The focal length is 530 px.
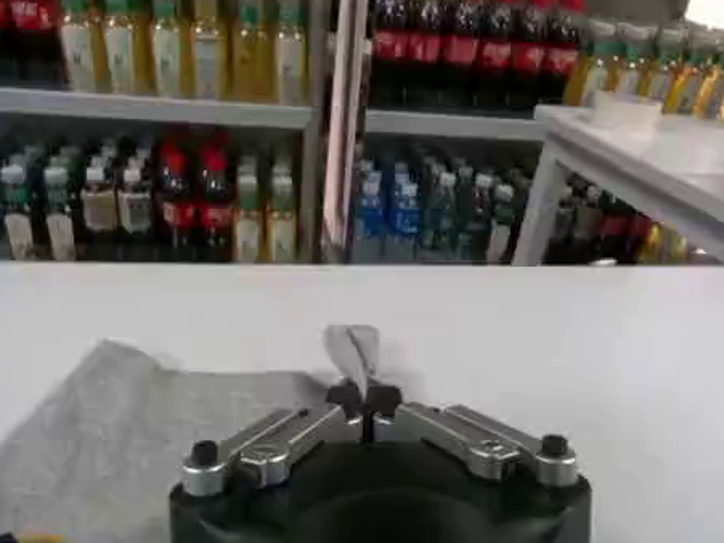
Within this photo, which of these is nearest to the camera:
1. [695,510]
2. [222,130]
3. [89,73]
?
[695,510]

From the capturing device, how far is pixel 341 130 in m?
0.912

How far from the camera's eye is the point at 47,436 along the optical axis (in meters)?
0.182

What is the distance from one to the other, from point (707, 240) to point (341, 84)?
563mm

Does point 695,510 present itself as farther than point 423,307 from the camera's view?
No

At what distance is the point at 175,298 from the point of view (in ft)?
0.875

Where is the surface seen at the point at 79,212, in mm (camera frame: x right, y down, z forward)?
(-556, -115, 1031)

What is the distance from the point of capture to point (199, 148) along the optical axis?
1099 mm

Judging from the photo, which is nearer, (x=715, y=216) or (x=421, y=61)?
(x=715, y=216)

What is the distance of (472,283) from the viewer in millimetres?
316

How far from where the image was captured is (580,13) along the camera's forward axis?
3.460 feet

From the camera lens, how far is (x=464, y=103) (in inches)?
42.59

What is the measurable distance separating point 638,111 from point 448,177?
0.396m

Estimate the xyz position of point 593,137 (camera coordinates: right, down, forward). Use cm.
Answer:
(32.6, -18.9, 75.9)

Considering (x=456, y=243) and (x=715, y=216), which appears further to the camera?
(x=456, y=243)

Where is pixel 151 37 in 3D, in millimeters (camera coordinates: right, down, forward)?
(-367, -406, 920)

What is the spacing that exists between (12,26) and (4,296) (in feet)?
2.815

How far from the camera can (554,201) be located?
0.961 meters

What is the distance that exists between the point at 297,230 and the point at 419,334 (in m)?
0.884

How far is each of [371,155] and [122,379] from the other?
111.0 centimetres

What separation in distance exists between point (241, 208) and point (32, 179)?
39.7 centimetres

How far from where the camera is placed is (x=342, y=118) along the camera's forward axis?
2.943ft

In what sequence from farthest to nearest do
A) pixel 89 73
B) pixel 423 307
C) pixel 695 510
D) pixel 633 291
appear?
1. pixel 89 73
2. pixel 633 291
3. pixel 423 307
4. pixel 695 510
